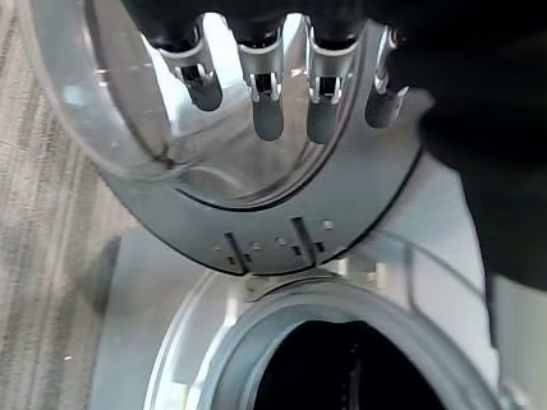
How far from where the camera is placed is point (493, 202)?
0.070m

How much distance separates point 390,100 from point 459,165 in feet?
0.263

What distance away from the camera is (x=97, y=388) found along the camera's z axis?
1.831 ft

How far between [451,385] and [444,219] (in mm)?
118

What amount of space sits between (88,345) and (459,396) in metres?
0.534

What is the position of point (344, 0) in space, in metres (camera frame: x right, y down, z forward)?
(0.014, -0.041, 0.080)

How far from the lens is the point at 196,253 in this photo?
397mm

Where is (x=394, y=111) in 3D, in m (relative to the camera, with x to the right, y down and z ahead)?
(0.047, -0.036, 0.153)

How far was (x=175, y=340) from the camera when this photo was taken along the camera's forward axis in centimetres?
47.8

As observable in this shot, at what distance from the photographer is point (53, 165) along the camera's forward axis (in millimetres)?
619

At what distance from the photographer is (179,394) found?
1.517 feet

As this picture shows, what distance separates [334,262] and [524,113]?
31.0 cm

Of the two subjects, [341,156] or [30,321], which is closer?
[341,156]

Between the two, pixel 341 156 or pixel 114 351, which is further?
pixel 114 351

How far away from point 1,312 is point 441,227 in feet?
1.824

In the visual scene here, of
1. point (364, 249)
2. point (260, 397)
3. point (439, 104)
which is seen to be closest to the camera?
point (439, 104)

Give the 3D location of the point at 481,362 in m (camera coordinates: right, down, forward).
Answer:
(0.140, 0.106, 0.264)

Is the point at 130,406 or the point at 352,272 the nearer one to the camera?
the point at 352,272

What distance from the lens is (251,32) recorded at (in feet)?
0.372

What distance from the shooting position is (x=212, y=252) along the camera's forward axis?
386 millimetres

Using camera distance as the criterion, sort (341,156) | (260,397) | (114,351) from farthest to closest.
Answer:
(114,351) → (260,397) → (341,156)

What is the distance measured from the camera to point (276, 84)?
157mm

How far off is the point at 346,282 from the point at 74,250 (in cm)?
45.8
